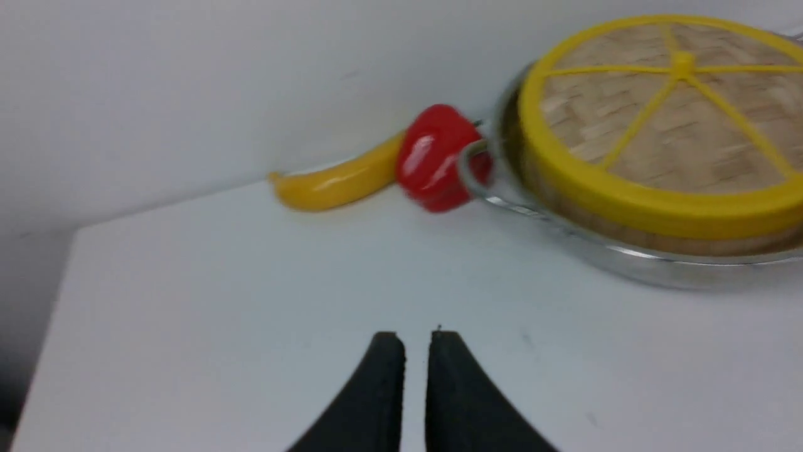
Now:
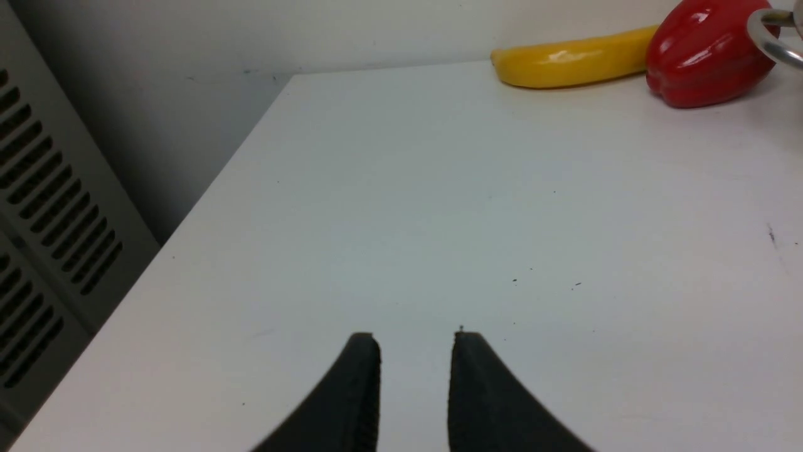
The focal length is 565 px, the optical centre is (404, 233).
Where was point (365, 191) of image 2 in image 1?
[181, 370]
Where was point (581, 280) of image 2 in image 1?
hidden
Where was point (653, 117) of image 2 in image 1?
[417, 226]
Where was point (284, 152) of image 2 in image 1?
[90, 340]
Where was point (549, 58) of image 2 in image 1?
[320, 185]
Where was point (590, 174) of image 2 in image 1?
[376, 303]
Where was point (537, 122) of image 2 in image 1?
[324, 249]
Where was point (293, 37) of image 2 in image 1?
[65, 199]
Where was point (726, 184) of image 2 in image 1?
[478, 291]
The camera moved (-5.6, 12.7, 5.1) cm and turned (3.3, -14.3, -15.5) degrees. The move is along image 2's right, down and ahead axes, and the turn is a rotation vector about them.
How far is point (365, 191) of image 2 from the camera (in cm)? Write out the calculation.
Same point in image 1: (181, 370)
Lens distortion: small
Corrected for the turn = (181, 370) rotated by (-3.3, 14.3, 15.5) degrees = (299, 351)
Parallax in y = 351 - 191 = 160 px
Pixels from centre = 351 - 233 = 118 px
Depth = (focal length * move down - pixels from centre * move ahead) / parallax = (565 * 12.7 - 118 * 5.1) / 160 = (7175.5 - 601.8) / 160 = 6573.7 / 160 = 41.1 cm
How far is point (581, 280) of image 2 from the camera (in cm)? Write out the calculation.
Same point in image 1: hidden, so can't triangulate
Depth ~ 31.2 cm
